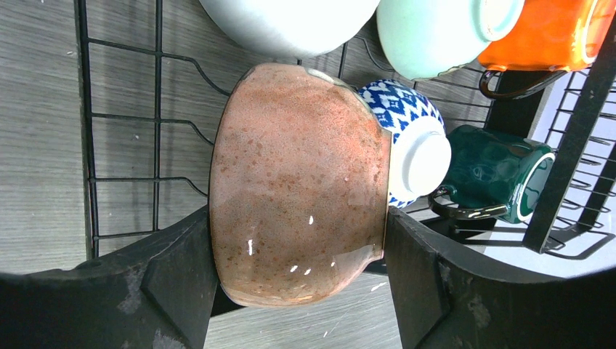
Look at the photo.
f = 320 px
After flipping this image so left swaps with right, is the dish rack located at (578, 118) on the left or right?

Left.

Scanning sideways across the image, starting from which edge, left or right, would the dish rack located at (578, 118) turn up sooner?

Right.

